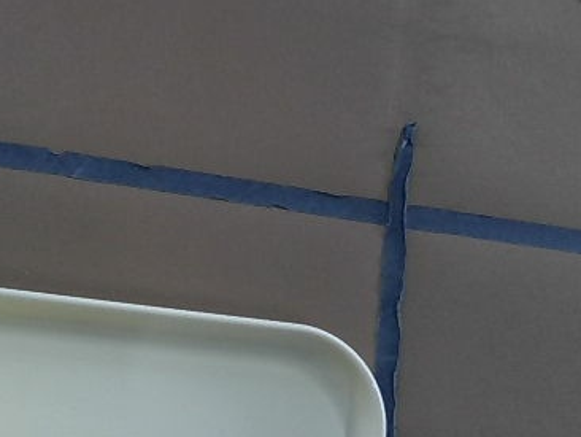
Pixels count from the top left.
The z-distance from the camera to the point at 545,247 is 12.2 inches.
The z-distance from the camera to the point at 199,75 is 11.6 inches.
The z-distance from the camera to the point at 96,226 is 10.7 inches.
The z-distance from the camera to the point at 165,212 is 11.0 inches.
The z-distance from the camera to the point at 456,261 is 11.8 inches.
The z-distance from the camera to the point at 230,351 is 10.6 inches.
